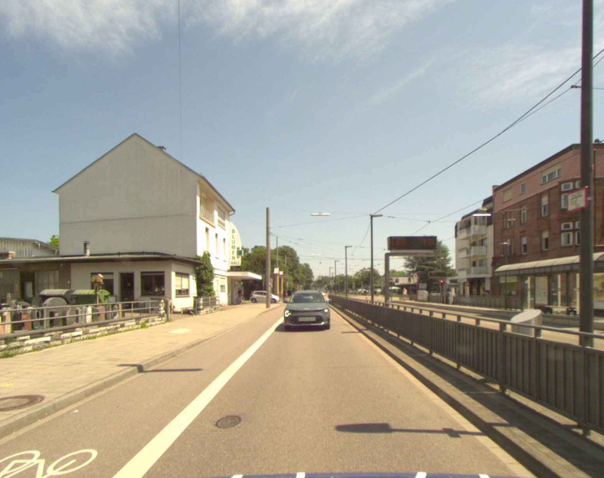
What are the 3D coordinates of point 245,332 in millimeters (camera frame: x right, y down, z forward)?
(-2308, 3848, 14130)

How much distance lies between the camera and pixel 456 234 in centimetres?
5844

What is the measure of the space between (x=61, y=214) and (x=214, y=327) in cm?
2266

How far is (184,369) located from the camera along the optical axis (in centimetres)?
750

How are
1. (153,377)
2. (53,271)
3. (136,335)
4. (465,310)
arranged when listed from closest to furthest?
1. (153,377)
2. (136,335)
3. (53,271)
4. (465,310)

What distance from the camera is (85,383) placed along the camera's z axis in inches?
238

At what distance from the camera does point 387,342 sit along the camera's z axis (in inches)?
385

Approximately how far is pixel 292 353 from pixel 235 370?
7.16 feet

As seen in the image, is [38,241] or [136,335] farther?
[38,241]

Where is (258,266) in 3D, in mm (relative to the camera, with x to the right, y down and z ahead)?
(-6847, 4411, 55375)

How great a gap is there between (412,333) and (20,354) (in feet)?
29.9

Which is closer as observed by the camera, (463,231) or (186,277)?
(186,277)

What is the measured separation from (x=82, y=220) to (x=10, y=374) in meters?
26.9

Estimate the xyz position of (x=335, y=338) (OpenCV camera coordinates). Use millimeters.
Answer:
(1151, 3410, 11885)

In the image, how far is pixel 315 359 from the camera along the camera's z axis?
8.24 metres

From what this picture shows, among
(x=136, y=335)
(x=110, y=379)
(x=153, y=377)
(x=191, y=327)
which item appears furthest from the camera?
(x=191, y=327)

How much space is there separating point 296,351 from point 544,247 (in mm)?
36730

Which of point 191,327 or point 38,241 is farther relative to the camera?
point 38,241

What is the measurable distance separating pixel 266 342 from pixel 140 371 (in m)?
4.98

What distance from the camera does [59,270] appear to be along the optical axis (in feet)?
76.0

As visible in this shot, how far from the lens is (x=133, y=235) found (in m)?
28.5

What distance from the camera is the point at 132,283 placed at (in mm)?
27499

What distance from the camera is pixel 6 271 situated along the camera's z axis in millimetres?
24345
